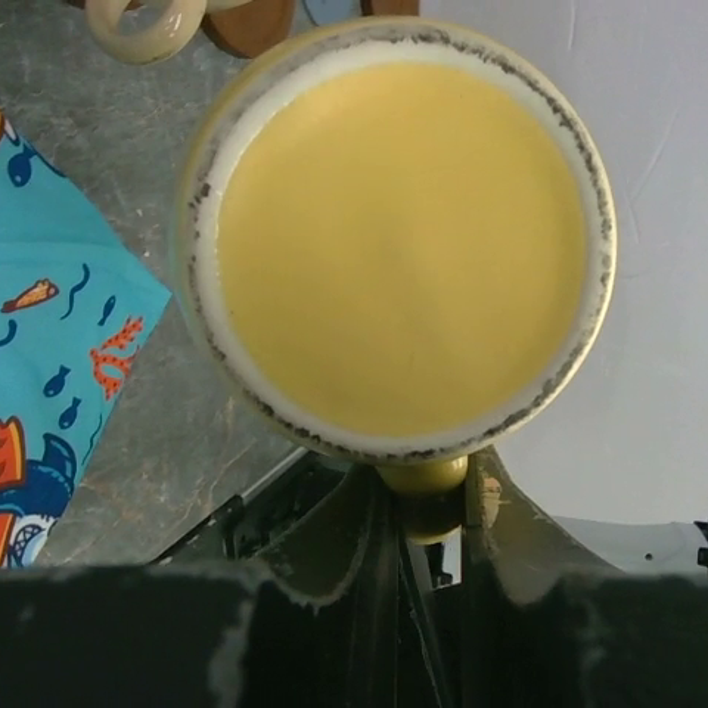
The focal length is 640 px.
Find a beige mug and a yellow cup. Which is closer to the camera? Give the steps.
Beige mug: at (154, 43), depth ~ 26.3 cm
Yellow cup: at (372, 65), depth ~ 7.8 cm
Comparison: 7.8 < 26.3
Closer to the camera: yellow cup
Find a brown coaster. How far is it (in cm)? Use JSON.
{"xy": [250, 28], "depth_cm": 41.5}
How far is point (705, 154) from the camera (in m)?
0.627
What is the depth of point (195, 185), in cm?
7.8
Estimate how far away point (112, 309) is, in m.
0.298
